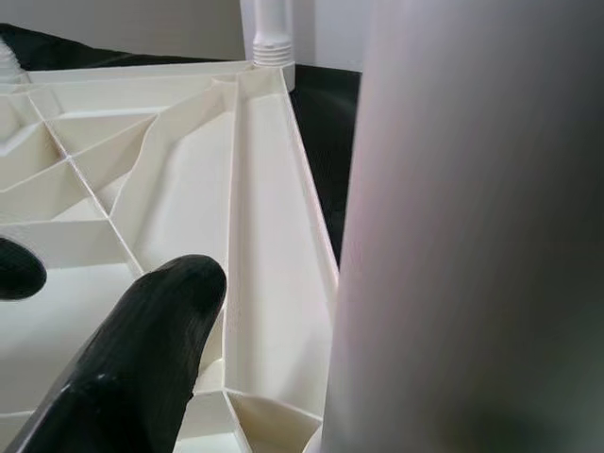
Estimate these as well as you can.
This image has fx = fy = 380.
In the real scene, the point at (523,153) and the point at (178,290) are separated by 68 millimetres, point to point.
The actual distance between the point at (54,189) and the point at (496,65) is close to 281 millimetres.
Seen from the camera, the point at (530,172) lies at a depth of 61 millimetres.
